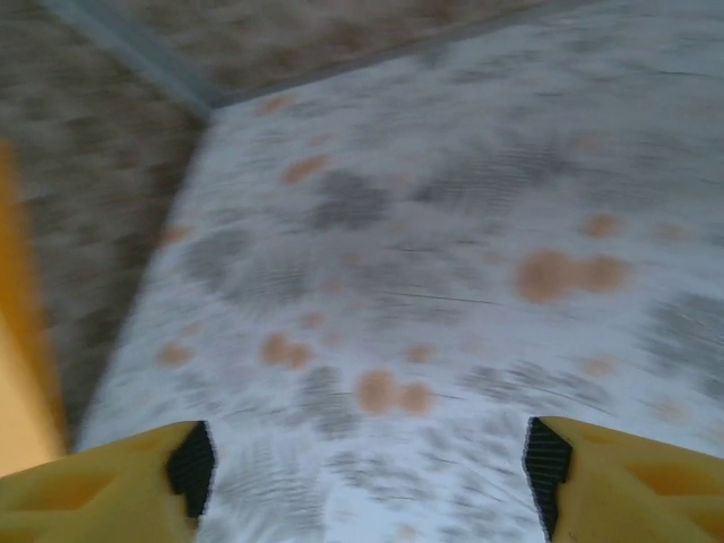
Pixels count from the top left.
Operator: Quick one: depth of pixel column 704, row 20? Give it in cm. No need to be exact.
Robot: 34 centimeters
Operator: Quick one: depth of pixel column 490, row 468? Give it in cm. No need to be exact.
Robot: 31 centimeters
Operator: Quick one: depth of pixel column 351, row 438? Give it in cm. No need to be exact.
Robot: 39 centimeters
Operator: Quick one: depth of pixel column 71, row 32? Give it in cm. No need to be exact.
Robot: 68 centimeters
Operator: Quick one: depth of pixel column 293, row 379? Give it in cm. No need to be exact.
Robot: 45 centimeters
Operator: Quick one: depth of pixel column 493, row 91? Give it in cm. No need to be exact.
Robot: 44 centimeters
